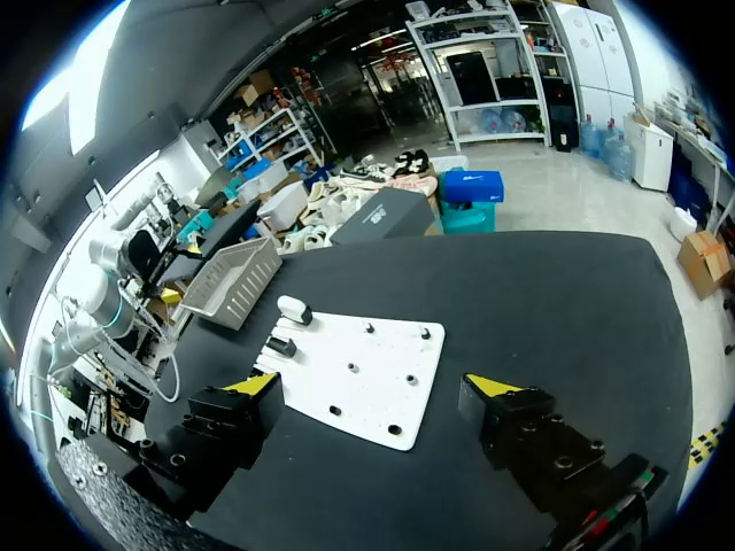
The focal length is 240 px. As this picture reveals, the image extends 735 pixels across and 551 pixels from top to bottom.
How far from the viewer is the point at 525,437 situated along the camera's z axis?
51 millimetres

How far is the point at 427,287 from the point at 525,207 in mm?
1631

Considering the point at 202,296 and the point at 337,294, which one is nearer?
the point at 337,294

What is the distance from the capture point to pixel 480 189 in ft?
3.599

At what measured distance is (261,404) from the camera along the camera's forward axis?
75 mm

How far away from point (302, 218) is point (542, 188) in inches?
72.78

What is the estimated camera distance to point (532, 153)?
6.278ft

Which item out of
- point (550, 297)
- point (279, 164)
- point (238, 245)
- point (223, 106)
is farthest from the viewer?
point (223, 106)

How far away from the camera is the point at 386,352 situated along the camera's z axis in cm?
29.8

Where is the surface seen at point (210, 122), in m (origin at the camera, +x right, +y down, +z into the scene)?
(-3.424, -3.522, 3.349)

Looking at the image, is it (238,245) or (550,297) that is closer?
(550,297)

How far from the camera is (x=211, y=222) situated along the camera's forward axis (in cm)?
174.7

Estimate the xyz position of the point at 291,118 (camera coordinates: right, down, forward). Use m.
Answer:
(-1.208, -2.520, 2.804)

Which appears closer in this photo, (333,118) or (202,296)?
(202,296)

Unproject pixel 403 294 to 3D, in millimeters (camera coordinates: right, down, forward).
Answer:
(47, 9, 361)

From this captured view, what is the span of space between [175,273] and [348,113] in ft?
11.830

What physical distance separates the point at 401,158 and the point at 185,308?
4.144 feet

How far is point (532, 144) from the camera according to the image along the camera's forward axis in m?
2.044

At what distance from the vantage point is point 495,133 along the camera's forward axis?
2.204 m

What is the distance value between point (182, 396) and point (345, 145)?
4246 mm

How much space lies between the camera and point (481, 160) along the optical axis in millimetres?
2150

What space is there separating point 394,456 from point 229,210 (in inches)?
147.77

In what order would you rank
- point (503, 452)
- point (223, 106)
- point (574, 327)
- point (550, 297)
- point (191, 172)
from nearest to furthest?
point (503, 452) → point (574, 327) → point (550, 297) → point (223, 106) → point (191, 172)
